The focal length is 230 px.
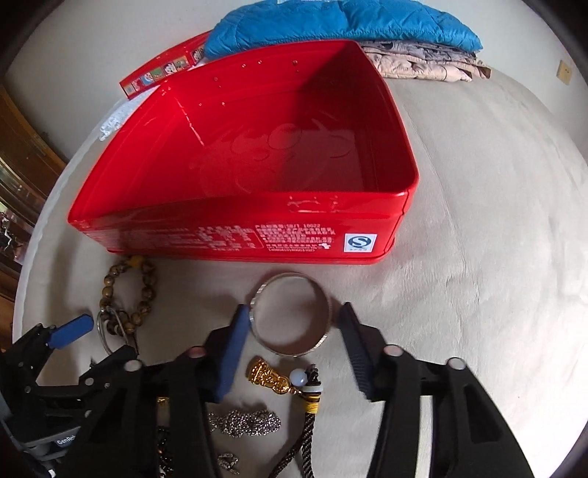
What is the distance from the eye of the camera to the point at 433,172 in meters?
0.152

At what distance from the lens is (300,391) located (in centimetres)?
10.5

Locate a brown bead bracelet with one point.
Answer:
(110, 290)

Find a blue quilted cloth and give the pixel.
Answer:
(341, 26)

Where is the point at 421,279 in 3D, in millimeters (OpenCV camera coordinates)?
(79, 18, 122)

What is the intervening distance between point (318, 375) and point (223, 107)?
1.015 ft

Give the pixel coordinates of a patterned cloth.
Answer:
(422, 59)

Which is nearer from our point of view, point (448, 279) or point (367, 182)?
point (448, 279)

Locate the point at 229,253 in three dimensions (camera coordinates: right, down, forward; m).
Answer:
(-0.040, 0.002, 0.135)

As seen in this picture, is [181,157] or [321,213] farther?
[181,157]

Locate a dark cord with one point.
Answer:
[309, 430]

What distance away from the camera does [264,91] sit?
234mm

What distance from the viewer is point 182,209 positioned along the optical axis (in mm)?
92

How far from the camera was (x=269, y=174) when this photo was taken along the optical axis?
176mm

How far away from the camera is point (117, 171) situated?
0.560 ft

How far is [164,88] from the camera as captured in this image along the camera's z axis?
8.01 inches

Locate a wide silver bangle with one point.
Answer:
(323, 331)

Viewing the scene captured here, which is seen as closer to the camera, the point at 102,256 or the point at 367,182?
the point at 367,182

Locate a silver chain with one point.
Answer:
(242,422)

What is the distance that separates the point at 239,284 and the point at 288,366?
0.197 ft

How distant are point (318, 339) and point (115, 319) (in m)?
0.169

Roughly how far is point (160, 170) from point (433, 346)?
0.966 feet

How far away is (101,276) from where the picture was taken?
169 mm
